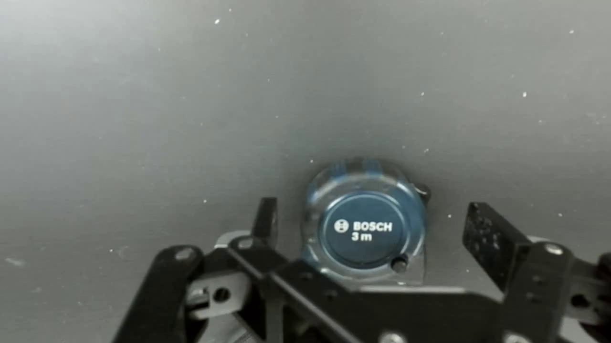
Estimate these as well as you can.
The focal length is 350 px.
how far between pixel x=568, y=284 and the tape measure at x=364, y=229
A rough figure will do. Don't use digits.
eight centimetres
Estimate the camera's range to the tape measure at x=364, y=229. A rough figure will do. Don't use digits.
sixteen centimetres
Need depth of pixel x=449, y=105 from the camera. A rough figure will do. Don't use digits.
eighteen centimetres
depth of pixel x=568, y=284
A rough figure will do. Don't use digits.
nine centimetres
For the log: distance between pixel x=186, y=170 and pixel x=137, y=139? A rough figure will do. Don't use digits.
three centimetres
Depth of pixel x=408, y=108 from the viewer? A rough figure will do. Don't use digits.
eighteen centimetres
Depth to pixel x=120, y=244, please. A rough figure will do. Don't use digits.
twenty-one centimetres
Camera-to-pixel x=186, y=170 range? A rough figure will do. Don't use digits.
nineteen centimetres
